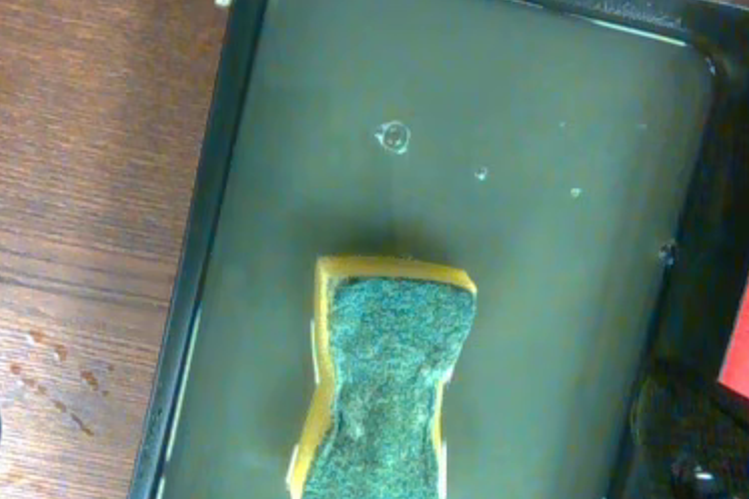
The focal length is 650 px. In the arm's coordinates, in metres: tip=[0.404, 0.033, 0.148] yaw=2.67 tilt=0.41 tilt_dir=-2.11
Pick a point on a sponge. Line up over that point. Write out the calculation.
Sponge: at (391, 303)
Going straight down, the gripper lands at: (305, 234)
Error right in the picture: about 0.029 m
Error up in the picture: about -0.020 m
Picture right, in the arm's axes = (cos(yaw), sin(yaw)) = (cos(2.67), sin(2.67)) = (-0.891, 0.454)
Picture up, in the arm's axes = (-sin(yaw), cos(yaw)) = (-0.454, -0.891)
Move = error right * picture right + error up * picture up = 0.029 * (-0.891, 0.454) + (-0.020) * (-0.454, -0.891) = (-0.017, 0.031) m
Target = tip + move = (0.404, 0.033) + (-0.017, 0.031) = (0.387, 0.064) m
Distance to move = sqrt((-0.017)^2 + 0.031^2) = 0.035 m
Lined up already (within 0.02 m)? 0.035 >= 0.02, so no
